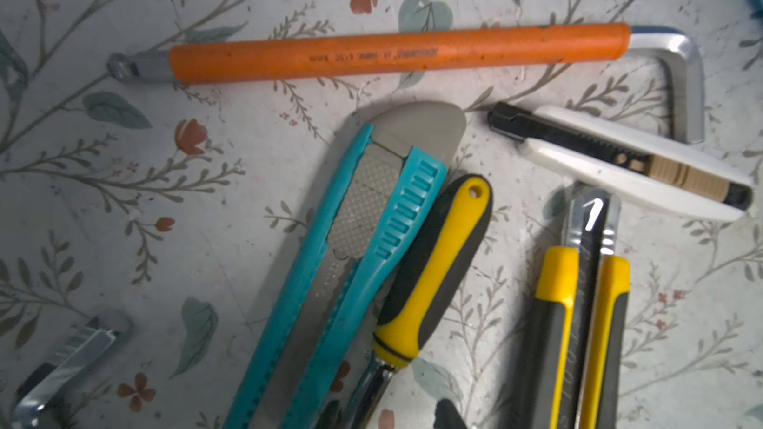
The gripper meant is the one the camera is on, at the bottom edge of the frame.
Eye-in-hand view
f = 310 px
For the fingers to point right at the teal knife at (337, 274), the wrist-cam view says move up.
For alignment with the yellow-black knife at (574, 346), the direction of travel is right.
If you compare the yellow-black screwdriver at (434, 259) and the orange hex key at (395, 55), the one nearest the gripper jaws is the yellow-black screwdriver.
In this image, the depth of the white knife at (618, 168) is roughly 11.2 cm.
Relative to my fingers, the white knife at (618, 168) is on my right.
